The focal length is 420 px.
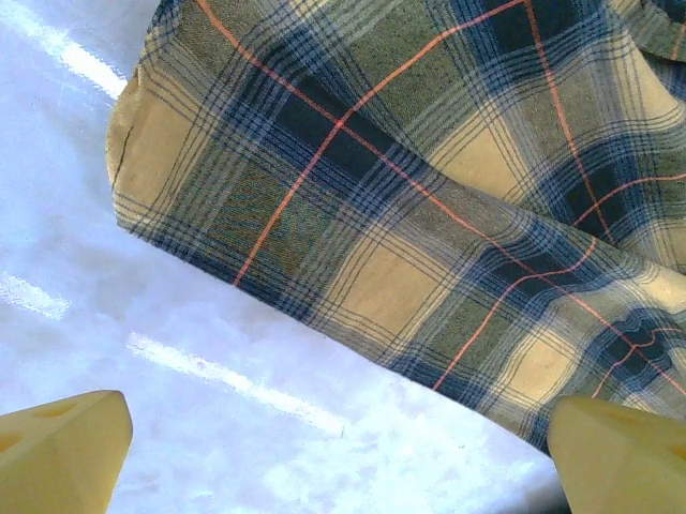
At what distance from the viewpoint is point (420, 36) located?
174 millimetres

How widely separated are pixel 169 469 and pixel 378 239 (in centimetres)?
15.2

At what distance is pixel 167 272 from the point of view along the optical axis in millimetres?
176

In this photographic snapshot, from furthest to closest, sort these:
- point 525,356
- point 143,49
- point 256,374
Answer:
1. point 525,356
2. point 256,374
3. point 143,49

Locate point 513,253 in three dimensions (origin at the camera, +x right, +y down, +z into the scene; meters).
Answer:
(0.088, -0.004, 0.207)

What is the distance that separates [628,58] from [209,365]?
227mm

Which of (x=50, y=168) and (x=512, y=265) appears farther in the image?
(x=512, y=265)

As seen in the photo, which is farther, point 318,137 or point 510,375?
point 510,375

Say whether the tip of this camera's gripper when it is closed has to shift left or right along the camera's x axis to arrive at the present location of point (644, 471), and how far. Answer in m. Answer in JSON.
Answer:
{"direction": "right", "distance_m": 0.048}

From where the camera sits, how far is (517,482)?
11.85 inches

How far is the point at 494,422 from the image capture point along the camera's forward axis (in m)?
0.271

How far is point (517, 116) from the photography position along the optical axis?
0.201 m

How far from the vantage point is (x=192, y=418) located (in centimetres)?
20.1

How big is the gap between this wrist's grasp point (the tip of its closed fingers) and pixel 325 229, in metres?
0.104

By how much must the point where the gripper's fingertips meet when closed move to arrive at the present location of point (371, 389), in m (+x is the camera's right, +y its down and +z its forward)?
(0.019, 0.036, 0.137)

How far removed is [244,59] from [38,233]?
101mm

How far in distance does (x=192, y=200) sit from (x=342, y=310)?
0.086m

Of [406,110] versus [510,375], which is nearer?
[406,110]

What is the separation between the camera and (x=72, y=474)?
0.076m

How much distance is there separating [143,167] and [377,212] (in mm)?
96

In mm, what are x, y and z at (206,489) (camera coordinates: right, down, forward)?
(-67, 119, 216)

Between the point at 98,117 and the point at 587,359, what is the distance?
0.301 meters

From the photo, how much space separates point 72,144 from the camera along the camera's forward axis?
15.2 cm

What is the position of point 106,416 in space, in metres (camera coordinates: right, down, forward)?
(-0.047, 0.032, 0.086)

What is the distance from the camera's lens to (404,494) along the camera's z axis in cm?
26.6

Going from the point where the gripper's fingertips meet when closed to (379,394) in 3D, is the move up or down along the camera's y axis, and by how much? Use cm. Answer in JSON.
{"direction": "down", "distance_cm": 4.0}

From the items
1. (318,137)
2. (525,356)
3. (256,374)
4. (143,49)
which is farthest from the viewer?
(525,356)
